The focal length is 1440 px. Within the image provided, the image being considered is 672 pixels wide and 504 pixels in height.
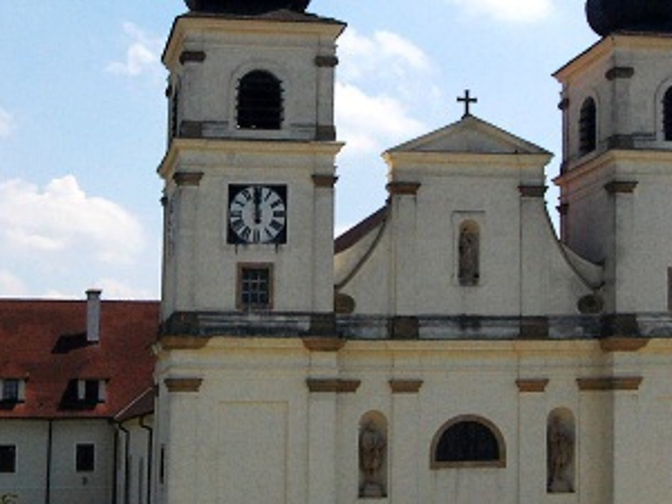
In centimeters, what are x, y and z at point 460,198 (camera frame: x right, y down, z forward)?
(306, -134, 3606)

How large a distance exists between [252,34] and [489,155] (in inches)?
261

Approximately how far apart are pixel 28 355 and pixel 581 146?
2109 cm

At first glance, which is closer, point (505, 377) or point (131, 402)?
point (505, 377)

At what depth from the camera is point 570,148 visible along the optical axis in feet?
133

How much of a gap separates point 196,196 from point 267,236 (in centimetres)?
197

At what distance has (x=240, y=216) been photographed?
3417cm

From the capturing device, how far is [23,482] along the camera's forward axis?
4748 centimetres

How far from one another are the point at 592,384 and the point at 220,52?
1241 centimetres

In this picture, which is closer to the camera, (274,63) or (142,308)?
(274,63)

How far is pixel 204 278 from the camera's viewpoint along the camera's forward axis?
111 ft

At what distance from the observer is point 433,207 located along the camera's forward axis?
35.9 metres

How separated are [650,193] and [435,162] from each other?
18.7 feet

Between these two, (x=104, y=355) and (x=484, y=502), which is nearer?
(x=484, y=502)

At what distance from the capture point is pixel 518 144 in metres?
36.2

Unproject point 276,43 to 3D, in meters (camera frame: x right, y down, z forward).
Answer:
(-1.43, -5.04, 34.58)

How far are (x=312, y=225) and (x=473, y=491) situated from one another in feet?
25.1

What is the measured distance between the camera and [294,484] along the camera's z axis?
34103 millimetres

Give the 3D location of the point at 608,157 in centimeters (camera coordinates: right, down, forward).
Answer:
(686, -241, 3716)

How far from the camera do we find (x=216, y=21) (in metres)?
34.0

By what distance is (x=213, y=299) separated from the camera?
33942 millimetres
